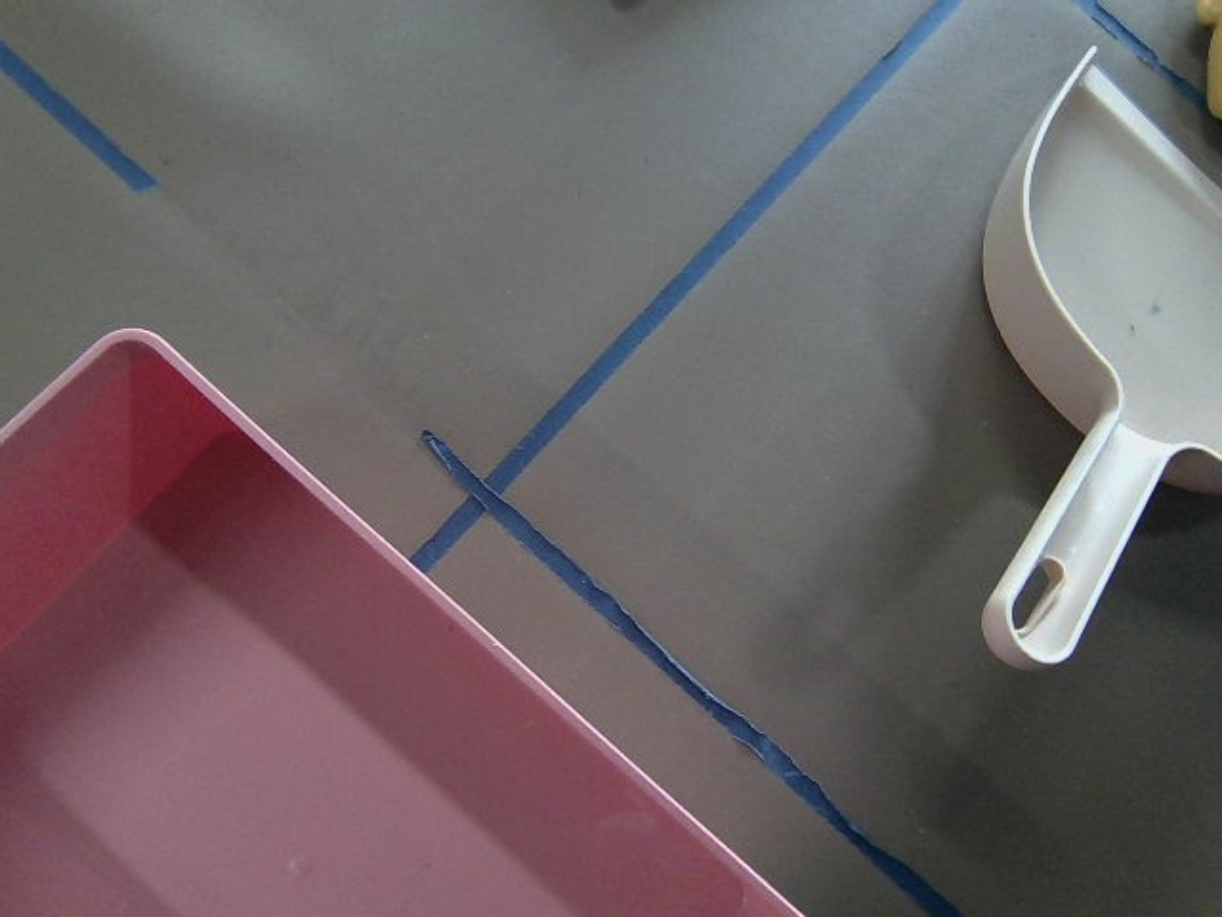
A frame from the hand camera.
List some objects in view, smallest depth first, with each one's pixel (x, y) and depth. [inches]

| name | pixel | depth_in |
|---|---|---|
| pink plastic bin | [224, 692] | 14.2 |
| white dustpan | [1102, 241] | 17.1 |

